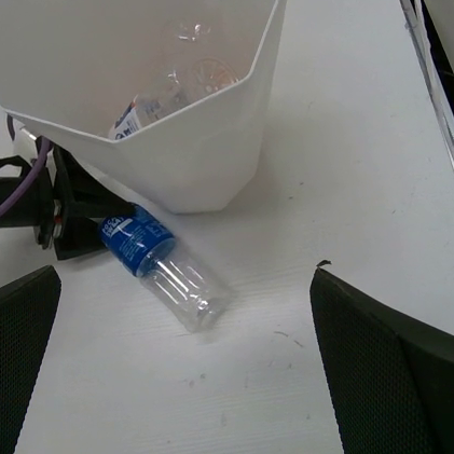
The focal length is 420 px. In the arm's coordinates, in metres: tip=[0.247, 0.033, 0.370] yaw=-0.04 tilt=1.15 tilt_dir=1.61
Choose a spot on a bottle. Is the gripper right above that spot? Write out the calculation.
Bottle: at (139, 239)
Where the gripper would land: (249, 320)
Error right in the picture ≈ -0.119 m
Error up in the picture ≈ 0.085 m
Picture right, in the arm's axes = (cos(yaw), sin(yaw)) = (cos(-0.04), sin(-0.04)) = (0.999, -0.040)
Picture up, in the arm's axes = (-sin(yaw), cos(yaw)) = (0.040, 0.999)
Move = error right * picture right + error up * picture up = -0.119 * (0.999, -0.040) + 0.085 * (0.040, 0.999) = (-0.115, 0.090) m
Target = tip + move = (0.247, 0.033) + (-0.115, 0.090) = (0.132, 0.123) m
Length of the move = sqrt((-0.115)^2 + 0.090^2) = 0.146 m
Lined up (within 0.02 m)? 0.146 >= 0.02, so no
